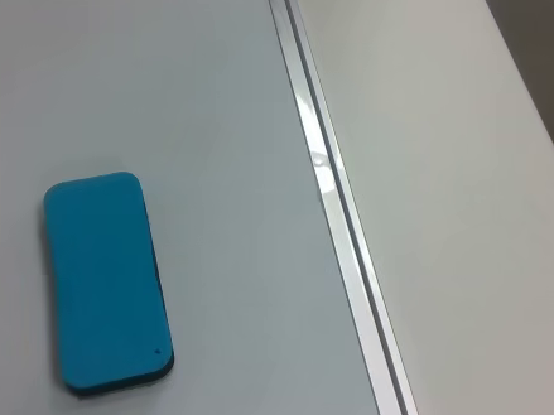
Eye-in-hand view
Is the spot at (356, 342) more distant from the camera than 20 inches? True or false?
false
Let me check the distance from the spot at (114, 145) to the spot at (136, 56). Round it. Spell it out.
three inches
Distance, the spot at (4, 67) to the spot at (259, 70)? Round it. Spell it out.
six inches
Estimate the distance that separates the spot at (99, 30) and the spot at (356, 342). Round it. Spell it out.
ten inches
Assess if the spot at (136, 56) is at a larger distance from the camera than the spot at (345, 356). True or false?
true
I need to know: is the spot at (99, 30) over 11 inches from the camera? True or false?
true
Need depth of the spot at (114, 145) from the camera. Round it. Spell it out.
seventeen inches
